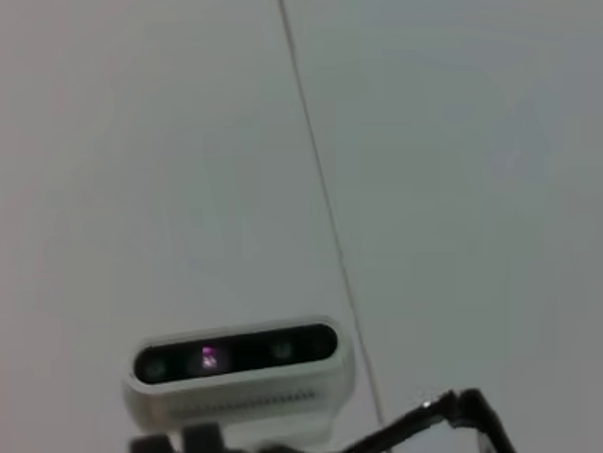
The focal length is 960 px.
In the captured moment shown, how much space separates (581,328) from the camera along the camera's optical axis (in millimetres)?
785

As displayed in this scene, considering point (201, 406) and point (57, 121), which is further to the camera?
point (57, 121)

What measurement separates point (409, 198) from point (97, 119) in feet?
0.848

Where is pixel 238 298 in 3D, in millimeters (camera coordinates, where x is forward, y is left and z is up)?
(778, 51, -58)

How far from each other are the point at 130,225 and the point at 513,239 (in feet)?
1.025

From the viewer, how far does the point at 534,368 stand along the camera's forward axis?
78.2 centimetres

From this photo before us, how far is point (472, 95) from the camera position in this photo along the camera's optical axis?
0.786 metres

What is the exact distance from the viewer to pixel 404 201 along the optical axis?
0.783 meters

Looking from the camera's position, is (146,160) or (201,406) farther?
(146,160)

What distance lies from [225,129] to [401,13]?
173 mm

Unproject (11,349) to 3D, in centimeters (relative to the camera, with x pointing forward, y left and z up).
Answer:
(77.5, 22.7, -9.7)

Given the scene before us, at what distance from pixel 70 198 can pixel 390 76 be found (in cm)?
27.5

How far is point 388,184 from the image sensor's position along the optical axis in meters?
0.783

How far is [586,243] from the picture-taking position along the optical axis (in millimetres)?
787

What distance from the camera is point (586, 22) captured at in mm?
791

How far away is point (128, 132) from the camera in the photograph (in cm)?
78.1

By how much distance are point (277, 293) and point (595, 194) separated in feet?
0.911

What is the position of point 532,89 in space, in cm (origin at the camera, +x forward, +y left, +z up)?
(78.8, -19.2, 11.4)

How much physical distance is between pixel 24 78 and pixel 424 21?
0.324 m

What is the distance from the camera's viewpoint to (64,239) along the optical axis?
77.8 centimetres
